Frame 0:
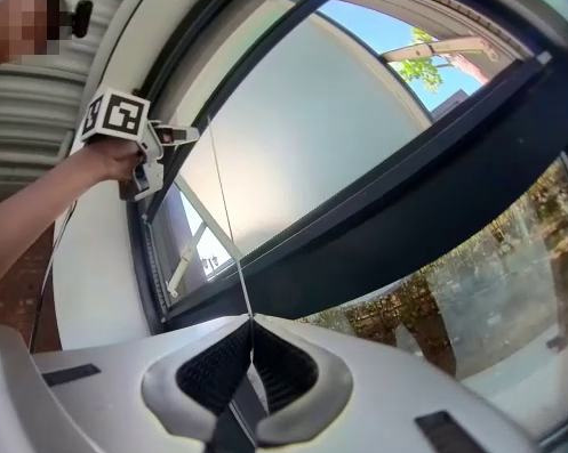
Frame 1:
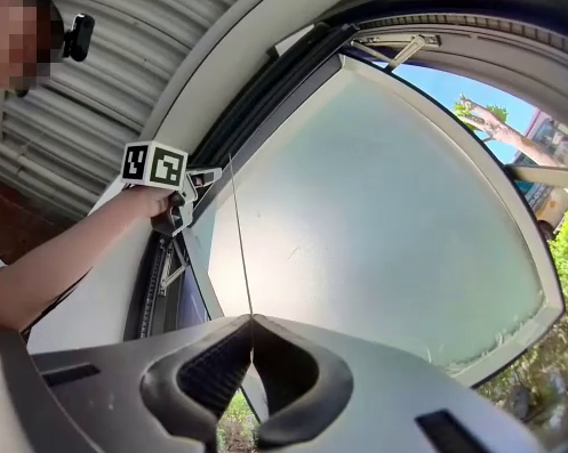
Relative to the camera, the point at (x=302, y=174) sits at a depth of 0.440 m.
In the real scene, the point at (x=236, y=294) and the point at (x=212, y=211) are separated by 0.307 m, point to point.
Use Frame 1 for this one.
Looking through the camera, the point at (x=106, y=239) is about 0.162 m away.
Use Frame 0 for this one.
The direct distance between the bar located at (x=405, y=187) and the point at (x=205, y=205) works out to 0.700 m.
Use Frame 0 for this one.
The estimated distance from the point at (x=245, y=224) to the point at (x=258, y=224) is 0.059 m.
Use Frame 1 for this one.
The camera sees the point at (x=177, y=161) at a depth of 0.223 m.
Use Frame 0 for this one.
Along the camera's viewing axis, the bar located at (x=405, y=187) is 0.134 m out.
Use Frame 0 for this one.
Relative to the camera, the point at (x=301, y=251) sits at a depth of 0.184 m.
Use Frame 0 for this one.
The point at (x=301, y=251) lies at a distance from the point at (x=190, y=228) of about 0.573 m.
